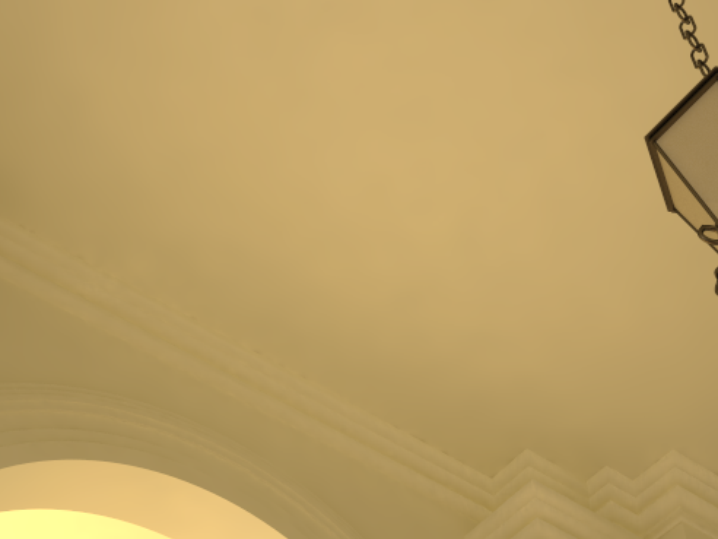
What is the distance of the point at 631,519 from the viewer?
273 inches

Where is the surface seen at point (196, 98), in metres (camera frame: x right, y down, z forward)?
(-0.70, -0.72, 5.62)

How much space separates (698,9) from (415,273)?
1712 mm

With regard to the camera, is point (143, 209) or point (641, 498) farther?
point (641, 498)

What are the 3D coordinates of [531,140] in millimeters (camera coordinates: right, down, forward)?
(757, -551, 5769)

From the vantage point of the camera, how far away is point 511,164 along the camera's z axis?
5.83 metres

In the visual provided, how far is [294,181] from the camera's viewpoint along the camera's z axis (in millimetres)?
5875

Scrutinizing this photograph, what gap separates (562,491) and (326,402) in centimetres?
144

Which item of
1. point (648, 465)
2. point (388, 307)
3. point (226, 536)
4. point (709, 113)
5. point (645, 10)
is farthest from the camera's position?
point (648, 465)

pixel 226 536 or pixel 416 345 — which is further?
pixel 416 345

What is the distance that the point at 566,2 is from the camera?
5392 millimetres

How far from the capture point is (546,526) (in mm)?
6428

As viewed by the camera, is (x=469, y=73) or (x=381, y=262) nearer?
(x=469, y=73)

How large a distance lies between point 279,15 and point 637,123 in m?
1.61

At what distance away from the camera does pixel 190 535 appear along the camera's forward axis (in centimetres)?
579

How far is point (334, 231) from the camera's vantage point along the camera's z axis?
238 inches

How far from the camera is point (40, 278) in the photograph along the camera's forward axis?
19.6ft

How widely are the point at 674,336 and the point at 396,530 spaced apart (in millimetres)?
1700

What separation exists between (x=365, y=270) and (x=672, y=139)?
111 inches

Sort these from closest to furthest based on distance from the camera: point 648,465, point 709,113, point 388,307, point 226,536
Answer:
point 709,113 → point 226,536 → point 388,307 → point 648,465

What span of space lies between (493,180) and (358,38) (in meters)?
0.92

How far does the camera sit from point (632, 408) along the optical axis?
6.72m

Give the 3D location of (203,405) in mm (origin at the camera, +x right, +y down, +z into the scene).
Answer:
(-752, 655, 6143)
